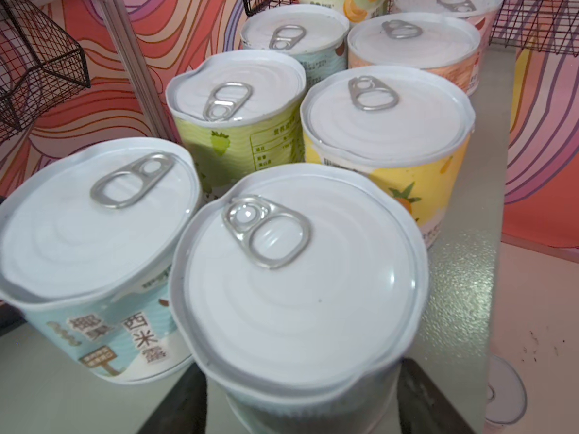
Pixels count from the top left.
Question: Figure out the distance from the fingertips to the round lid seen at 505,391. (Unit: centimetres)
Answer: The round lid seen at 505,391 is 40.6 centimetres away.

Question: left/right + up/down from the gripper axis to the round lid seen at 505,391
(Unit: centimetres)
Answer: Shift 24.4 centimetres right and 27.4 centimetres down.

